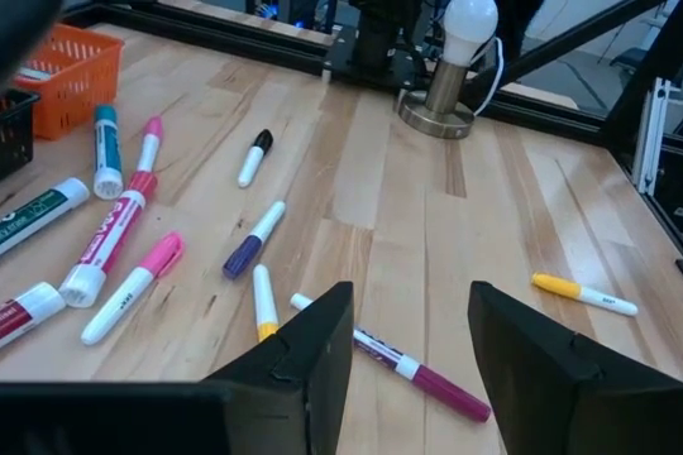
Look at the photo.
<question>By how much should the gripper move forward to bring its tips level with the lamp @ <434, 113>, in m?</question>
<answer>Around 0.430 meters forward.</answer>
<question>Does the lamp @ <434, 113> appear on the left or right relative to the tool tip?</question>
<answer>My answer: right.</answer>
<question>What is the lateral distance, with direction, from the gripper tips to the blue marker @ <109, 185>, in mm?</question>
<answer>For the blue marker @ <109, 185>: 206 millimeters to the left.</answer>
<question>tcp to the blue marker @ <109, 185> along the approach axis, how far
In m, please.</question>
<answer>Looks like 0.192 meters.</answer>
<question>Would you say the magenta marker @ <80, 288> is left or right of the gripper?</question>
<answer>Easy: left.</answer>
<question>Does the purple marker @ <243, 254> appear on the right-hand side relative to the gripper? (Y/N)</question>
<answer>N</answer>
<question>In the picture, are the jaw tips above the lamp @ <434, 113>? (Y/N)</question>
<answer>N.</answer>
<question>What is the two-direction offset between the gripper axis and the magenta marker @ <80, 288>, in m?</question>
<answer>To line the gripper up with the magenta marker @ <80, 288> in its own frame, it should move 0.177 meters to the left and 0.052 meters down.</answer>
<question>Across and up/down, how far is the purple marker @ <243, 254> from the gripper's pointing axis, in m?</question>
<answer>Aligning the claw with the purple marker @ <243, 254> in gripper coordinates takes 0.101 meters to the left and 0.054 meters down.</answer>
